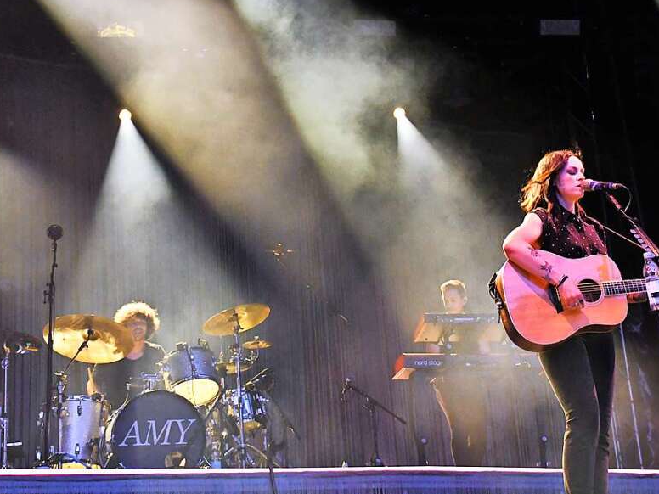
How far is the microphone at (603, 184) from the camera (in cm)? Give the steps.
Edge pixels: (584, 187), (628, 187)
Actual size across the view ≈ 19.5 cm
Size in the image = 628 − 584 = 44 px
Focal length ≈ 910 px
Depth = focal length × actual size / size in the image = 910 × 19.5 / 44 = 403.3 cm
